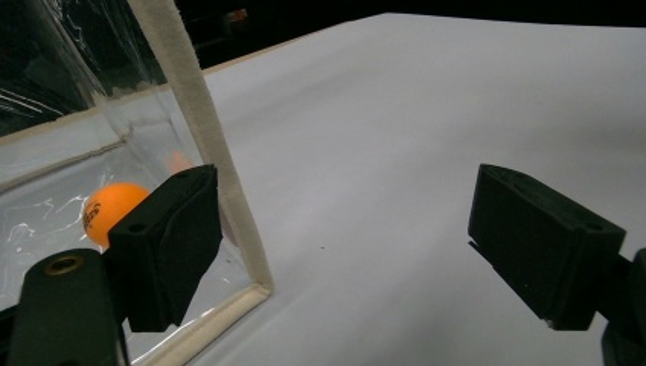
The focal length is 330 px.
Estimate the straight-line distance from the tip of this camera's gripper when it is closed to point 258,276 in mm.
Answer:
80

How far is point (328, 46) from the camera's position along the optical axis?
0.513m

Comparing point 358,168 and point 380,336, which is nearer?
point 380,336

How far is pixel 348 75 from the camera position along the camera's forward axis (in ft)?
1.330

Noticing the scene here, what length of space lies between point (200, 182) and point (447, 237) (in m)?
0.146

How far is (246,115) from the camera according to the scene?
34.0 cm

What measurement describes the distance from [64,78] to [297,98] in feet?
0.697

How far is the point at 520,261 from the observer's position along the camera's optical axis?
0.082 meters

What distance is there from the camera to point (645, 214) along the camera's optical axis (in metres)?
0.188

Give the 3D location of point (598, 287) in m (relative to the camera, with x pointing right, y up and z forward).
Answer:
(0.058, -0.022, 0.069)

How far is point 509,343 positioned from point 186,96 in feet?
0.525

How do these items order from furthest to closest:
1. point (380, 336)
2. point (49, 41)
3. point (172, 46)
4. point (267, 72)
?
point (267, 72) > point (49, 41) > point (380, 336) > point (172, 46)

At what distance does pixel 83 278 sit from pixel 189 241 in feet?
0.075

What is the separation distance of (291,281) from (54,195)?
21.3 cm

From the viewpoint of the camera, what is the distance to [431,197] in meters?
0.215

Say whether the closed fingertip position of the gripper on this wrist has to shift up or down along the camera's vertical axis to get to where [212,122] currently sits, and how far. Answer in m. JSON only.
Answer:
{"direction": "up", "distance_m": 0.024}

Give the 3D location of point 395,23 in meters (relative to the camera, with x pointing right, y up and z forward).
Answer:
(0.131, 0.289, 0.596)

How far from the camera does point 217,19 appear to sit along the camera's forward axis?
111.1cm

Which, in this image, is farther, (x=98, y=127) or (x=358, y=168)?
(x=98, y=127)

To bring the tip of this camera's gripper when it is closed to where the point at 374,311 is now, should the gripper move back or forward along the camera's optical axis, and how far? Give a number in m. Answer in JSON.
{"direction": "forward", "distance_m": 0.043}

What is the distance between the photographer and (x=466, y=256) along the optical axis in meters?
0.175

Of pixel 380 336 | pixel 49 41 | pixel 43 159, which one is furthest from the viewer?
pixel 43 159

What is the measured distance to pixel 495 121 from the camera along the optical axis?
285 mm

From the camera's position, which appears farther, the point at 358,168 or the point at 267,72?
the point at 267,72

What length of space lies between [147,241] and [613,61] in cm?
49.2

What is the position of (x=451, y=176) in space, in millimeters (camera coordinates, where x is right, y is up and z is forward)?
(90, 5, 231)

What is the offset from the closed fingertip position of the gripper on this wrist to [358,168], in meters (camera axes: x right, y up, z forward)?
(0.017, 0.013, 0.136)
